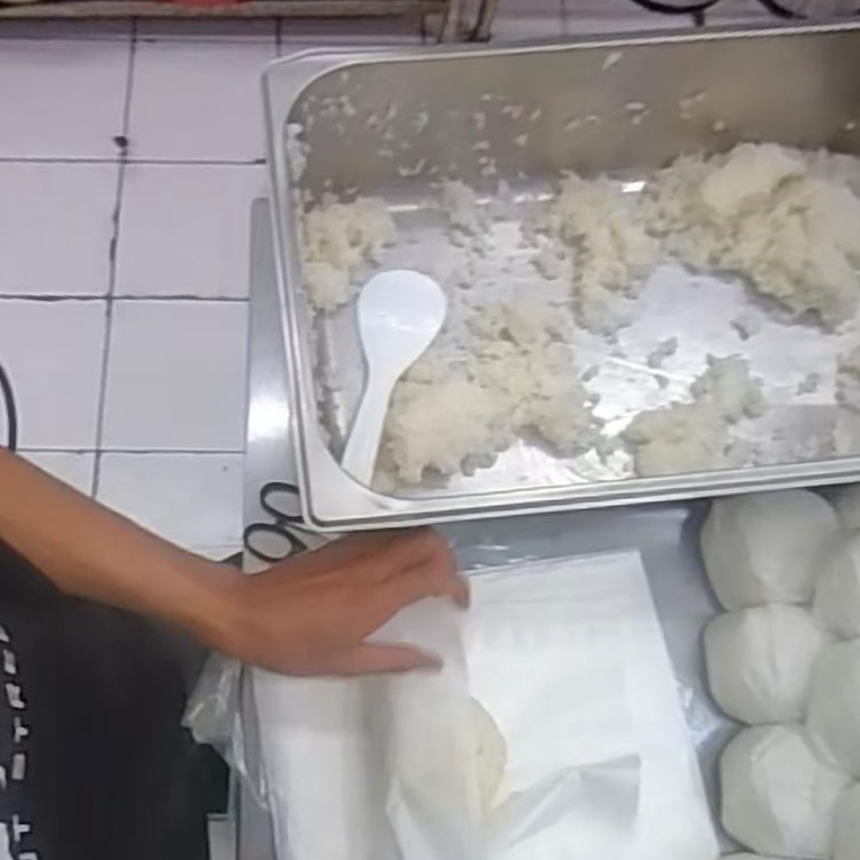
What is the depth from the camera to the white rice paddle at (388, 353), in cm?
65.7
